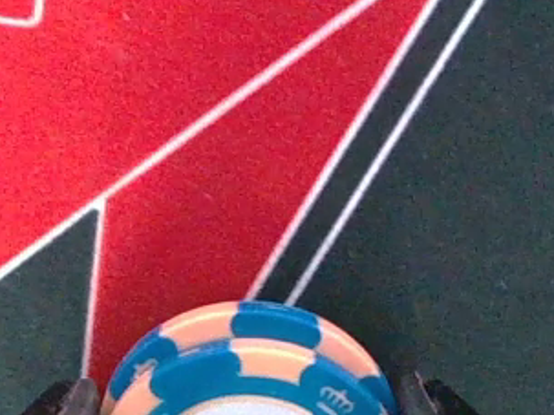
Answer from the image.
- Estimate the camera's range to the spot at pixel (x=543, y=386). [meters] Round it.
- It's roughly 0.10m from the lens.
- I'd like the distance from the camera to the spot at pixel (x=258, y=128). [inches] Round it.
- It's 4in away.
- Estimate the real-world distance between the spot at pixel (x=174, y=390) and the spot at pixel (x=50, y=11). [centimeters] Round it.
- About 5cm.
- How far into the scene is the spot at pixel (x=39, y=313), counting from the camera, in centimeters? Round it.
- It's 9cm away.
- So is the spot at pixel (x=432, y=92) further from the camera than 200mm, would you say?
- no
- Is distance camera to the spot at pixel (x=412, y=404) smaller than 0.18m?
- yes
